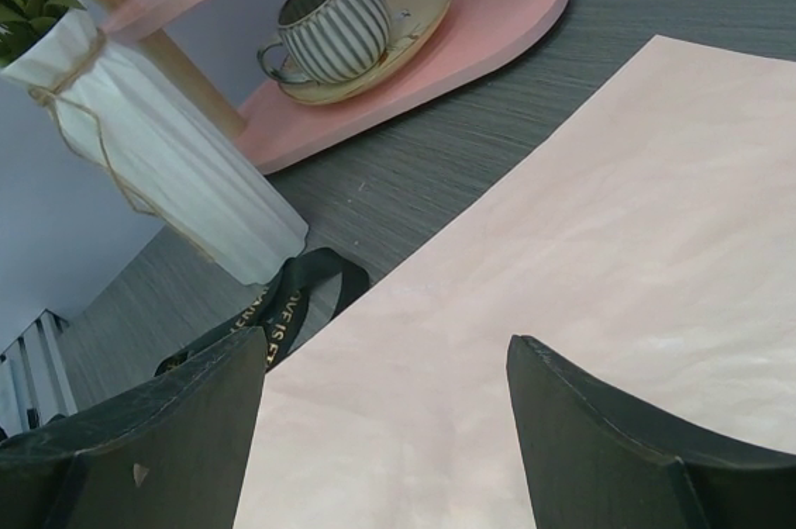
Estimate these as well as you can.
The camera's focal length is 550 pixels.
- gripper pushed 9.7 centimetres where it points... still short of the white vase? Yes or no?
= Yes.
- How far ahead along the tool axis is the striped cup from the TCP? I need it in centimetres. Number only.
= 38.8
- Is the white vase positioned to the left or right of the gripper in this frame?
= left
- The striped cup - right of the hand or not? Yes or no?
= No.
